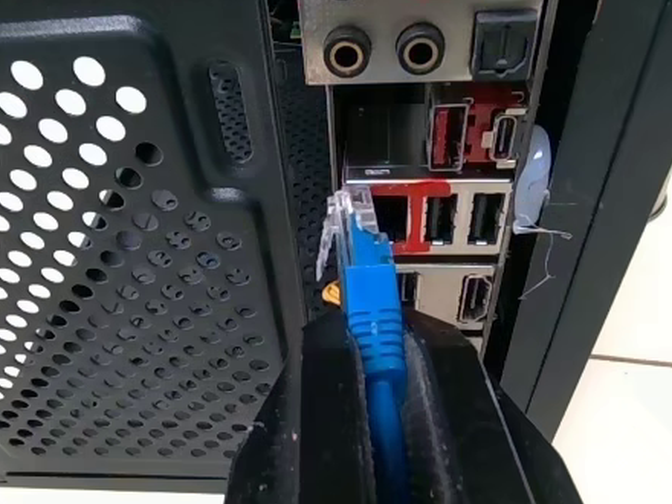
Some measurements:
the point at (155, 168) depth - 0.105 m
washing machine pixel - no washing machine in this image
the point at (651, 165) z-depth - 0.100 m
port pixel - (387, 217)
